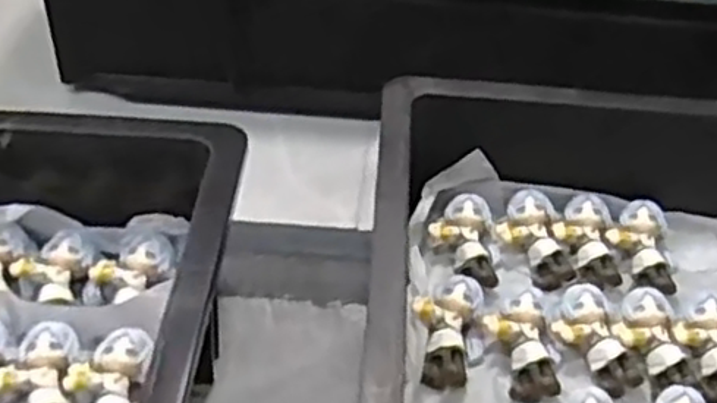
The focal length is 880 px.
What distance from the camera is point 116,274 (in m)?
0.486

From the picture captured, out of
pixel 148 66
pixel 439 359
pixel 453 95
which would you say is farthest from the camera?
pixel 148 66

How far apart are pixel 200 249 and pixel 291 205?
189mm

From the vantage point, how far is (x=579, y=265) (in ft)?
1.749

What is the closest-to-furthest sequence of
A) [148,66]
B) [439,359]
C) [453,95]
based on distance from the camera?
[439,359]
[453,95]
[148,66]

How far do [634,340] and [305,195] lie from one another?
0.240m

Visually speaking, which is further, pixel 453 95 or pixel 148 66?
pixel 148 66

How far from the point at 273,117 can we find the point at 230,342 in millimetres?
195

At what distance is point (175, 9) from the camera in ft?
1.921

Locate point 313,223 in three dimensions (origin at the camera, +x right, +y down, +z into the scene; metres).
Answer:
(-0.029, 0.014, 0.592)

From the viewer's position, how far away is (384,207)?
43.7cm

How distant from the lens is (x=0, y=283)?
484mm

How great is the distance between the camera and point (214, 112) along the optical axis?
0.637 meters

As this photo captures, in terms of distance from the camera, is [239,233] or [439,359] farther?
[239,233]

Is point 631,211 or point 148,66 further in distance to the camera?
point 148,66

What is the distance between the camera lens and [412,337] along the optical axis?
47.0cm

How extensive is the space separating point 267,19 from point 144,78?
0.104 m

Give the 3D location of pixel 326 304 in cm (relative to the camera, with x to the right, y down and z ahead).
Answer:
(-1.7, 5.9, 52.0)

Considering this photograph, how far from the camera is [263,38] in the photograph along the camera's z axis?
605 mm

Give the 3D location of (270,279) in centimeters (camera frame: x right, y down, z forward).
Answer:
(-5.0, 4.4, 52.7)

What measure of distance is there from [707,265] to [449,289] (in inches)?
7.09

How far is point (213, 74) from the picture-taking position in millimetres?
627

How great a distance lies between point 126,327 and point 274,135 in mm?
206
